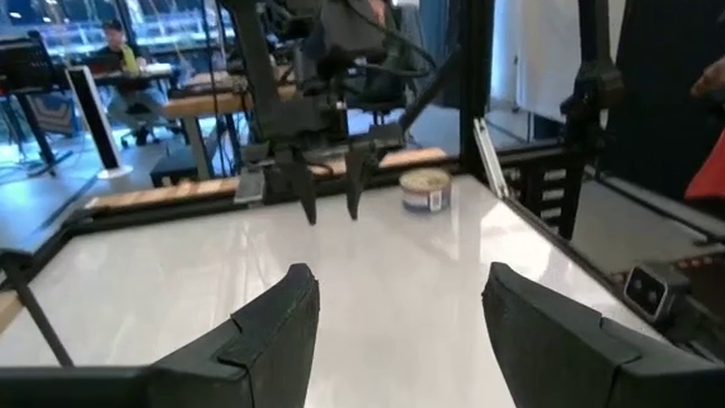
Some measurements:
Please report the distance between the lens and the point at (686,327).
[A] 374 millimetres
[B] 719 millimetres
A
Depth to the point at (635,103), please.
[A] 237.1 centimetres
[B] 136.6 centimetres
A
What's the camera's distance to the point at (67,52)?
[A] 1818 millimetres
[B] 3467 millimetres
B
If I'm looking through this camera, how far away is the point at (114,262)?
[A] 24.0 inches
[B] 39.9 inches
A
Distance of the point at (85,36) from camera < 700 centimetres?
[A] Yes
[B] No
A
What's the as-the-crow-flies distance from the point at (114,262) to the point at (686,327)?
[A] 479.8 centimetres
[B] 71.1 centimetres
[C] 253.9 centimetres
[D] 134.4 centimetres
B
